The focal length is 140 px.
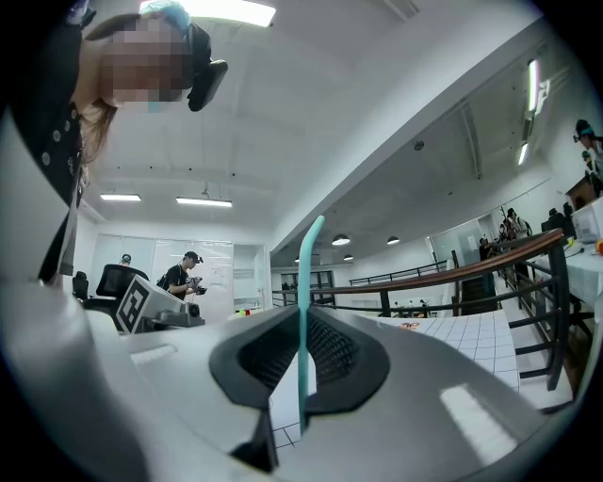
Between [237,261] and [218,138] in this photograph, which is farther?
[237,261]

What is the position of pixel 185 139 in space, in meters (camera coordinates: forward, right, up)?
(1.952, -2.317, 1.913)

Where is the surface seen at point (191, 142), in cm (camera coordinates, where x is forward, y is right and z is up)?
(205.7, -221.7, 188.3)

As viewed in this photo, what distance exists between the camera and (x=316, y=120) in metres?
2.11

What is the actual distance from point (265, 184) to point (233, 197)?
1.03 m

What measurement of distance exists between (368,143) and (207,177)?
3.46m

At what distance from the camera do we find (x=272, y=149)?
8.727 ft

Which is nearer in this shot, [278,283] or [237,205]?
[237,205]

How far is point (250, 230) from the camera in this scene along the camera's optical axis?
4009mm

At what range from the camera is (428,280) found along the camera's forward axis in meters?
0.74

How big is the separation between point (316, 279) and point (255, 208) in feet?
12.94

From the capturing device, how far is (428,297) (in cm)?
411.8

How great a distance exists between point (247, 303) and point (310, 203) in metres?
3.52

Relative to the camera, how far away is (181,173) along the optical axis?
2.58m

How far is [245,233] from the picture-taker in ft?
12.89

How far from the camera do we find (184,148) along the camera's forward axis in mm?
2109

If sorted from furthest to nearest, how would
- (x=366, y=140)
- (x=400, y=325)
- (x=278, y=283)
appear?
(x=278, y=283), (x=366, y=140), (x=400, y=325)

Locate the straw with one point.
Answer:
(303, 282)
